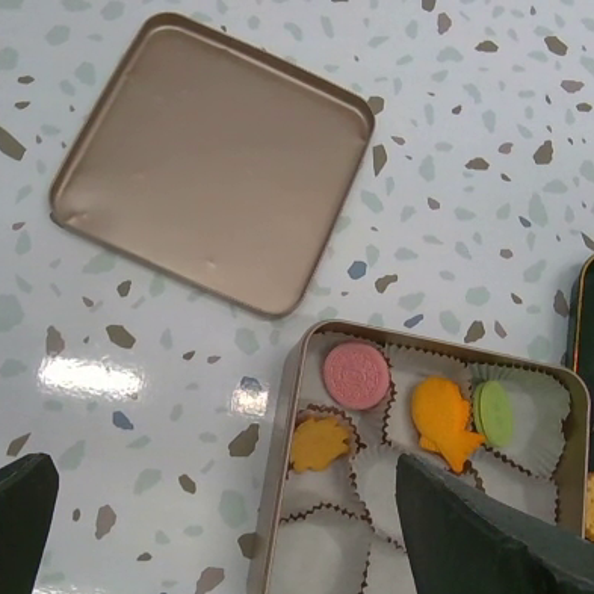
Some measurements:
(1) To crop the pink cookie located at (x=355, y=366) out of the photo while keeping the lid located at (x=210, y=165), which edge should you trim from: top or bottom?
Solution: Bottom.
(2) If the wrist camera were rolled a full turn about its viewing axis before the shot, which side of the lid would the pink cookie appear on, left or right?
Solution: Right.
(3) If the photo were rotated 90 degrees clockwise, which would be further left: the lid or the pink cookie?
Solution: The pink cookie.
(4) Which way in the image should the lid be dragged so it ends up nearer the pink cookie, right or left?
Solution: Right.
